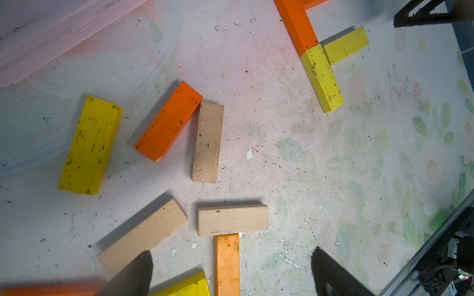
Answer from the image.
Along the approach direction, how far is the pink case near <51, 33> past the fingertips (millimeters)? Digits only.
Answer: 117
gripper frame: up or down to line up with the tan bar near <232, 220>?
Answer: down
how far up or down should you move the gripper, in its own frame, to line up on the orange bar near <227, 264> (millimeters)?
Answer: 108 down
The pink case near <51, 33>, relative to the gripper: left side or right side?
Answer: left
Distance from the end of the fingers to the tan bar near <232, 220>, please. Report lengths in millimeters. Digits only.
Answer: 108
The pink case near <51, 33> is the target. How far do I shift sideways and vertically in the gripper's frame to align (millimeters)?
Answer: 161 left and 114 up
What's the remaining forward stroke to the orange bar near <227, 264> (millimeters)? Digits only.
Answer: 62
